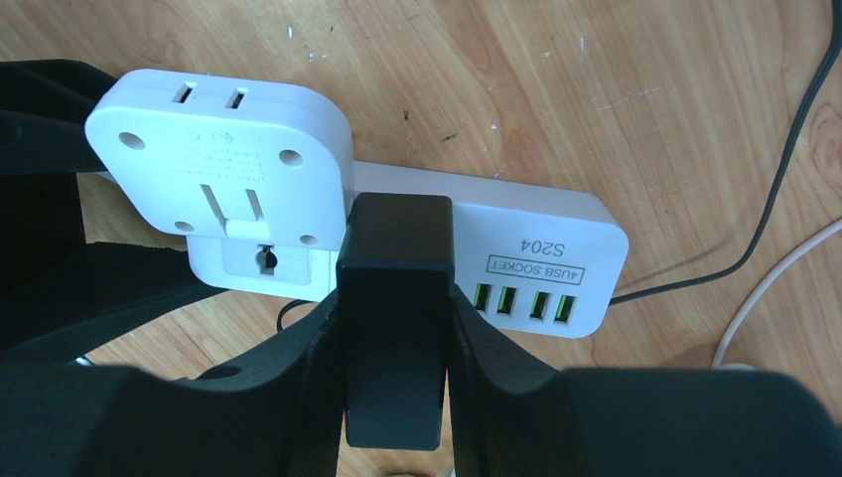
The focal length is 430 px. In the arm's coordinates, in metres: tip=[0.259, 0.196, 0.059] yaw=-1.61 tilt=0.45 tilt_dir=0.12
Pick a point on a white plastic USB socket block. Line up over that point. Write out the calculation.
White plastic USB socket block: pixel (223, 149)
Spot straight below the gripper: (400, 292)
Offset right in the image ~ -0.040 m
Offset up in the image ~ 0.055 m
Image right, in the arm's axes = (cos(yaw), sin(yaw)) = (cos(-1.61), sin(-1.61)) = (-0.039, -0.999)
Image up, in the arm's axes = (-sin(yaw), cos(yaw)) = (0.999, -0.039)
Move = offset right * image right + offset up * image up = -0.040 * (-0.039, -0.999) + 0.055 * (0.999, -0.039) = (0.057, 0.038) m
Target = tip + move = (0.259, 0.196) + (0.057, 0.038) = (0.316, 0.234) m
Distance to move = sqrt(0.057**2 + 0.038**2) = 0.069 m
Lined up before the move (within 0.02 m)? 0.069 >= 0.02, so no
